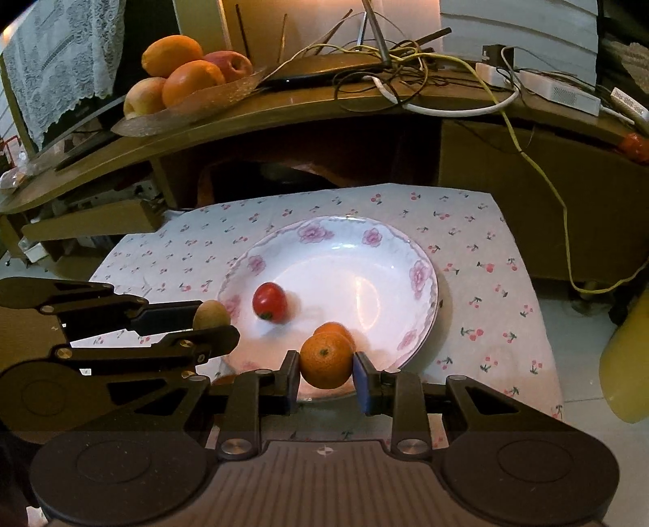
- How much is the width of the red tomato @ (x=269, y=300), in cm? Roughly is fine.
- 3cm
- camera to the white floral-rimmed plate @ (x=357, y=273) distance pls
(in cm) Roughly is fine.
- 26cm
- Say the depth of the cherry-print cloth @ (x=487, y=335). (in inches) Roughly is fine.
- 8in
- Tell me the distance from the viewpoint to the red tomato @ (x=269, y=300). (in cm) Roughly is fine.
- 23cm
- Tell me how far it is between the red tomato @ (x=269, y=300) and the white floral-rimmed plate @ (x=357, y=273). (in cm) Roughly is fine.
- 8cm
